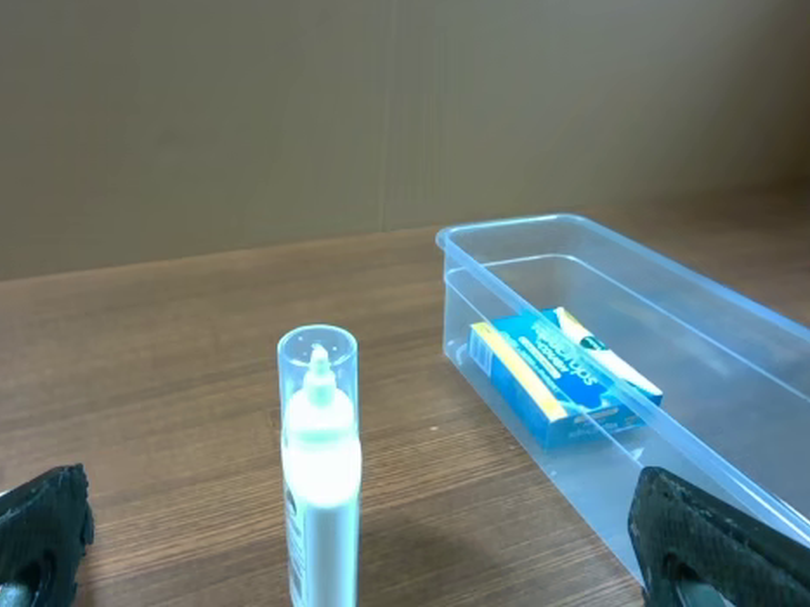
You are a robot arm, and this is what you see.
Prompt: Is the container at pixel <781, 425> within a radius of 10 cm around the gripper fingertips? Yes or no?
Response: no

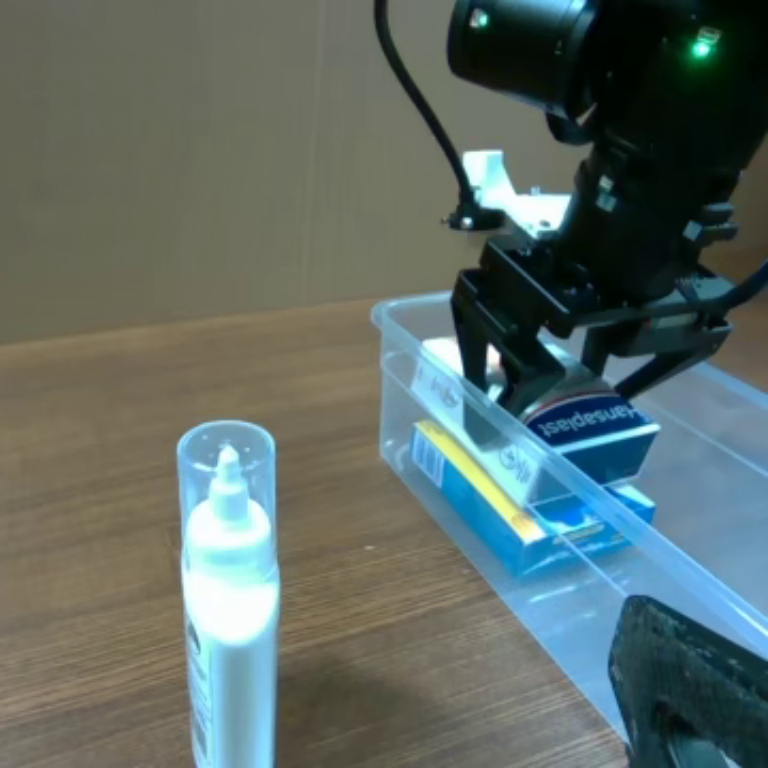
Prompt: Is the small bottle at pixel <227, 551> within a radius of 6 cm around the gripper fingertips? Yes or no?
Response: no

